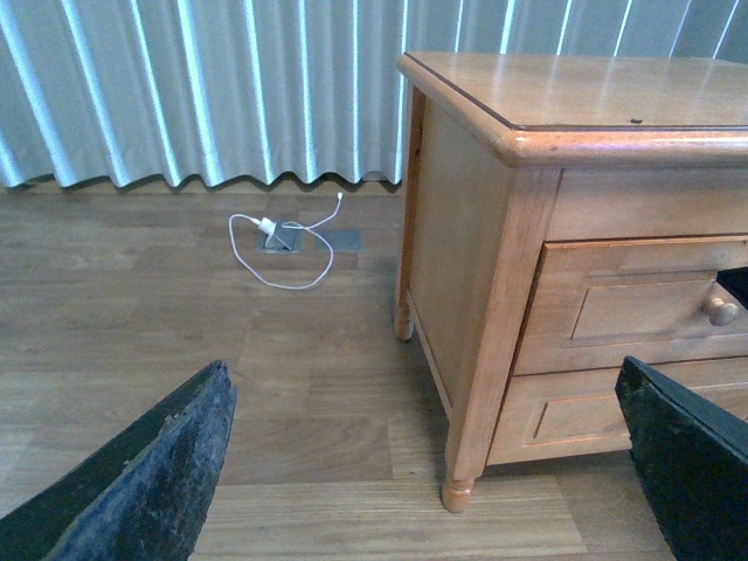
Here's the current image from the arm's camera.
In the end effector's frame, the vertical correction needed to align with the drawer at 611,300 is 15.7 cm down.
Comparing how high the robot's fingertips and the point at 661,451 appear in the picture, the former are higher.
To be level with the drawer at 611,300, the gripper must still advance 28.9 cm.
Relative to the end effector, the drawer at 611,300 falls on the right.
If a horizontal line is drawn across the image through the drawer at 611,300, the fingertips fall below it.
